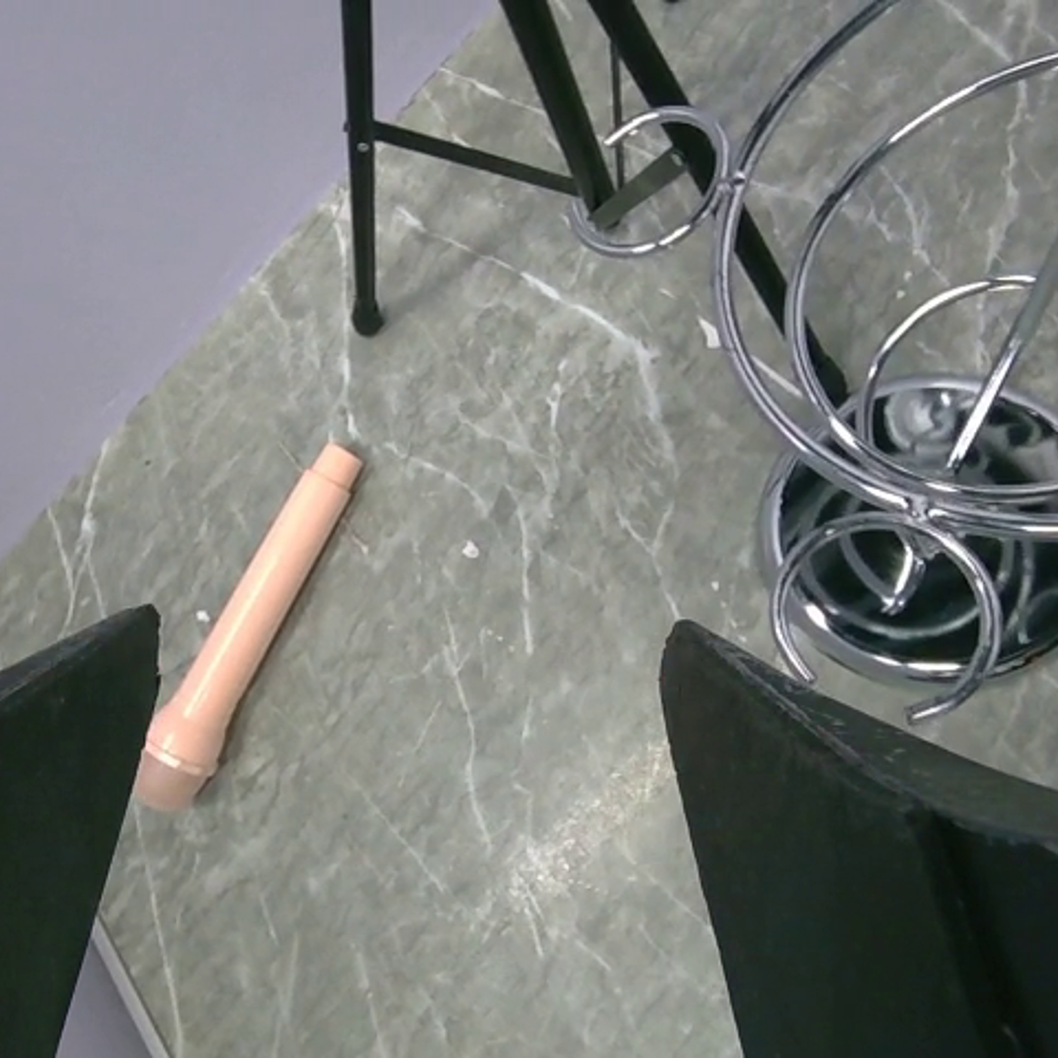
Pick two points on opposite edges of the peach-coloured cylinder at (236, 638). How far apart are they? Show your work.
Real span: about 23.4 cm
Endpoints: (152, 808), (335, 443)
Apparent span = sqrt((335 - 152)^2 + (808 - 443)^2) = 408 px
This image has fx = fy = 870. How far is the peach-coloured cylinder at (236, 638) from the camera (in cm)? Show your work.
Distance = focal length * real span / apparent span = 870 * 23.4 / 408 = 49.9 cm
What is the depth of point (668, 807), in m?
0.417
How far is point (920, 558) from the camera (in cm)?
39.0
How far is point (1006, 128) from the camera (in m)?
0.430
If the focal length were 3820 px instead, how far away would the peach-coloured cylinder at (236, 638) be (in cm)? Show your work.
Distance = focal length * real span / apparent span = 3820 * 23.4 / 408 = 219.1 cm
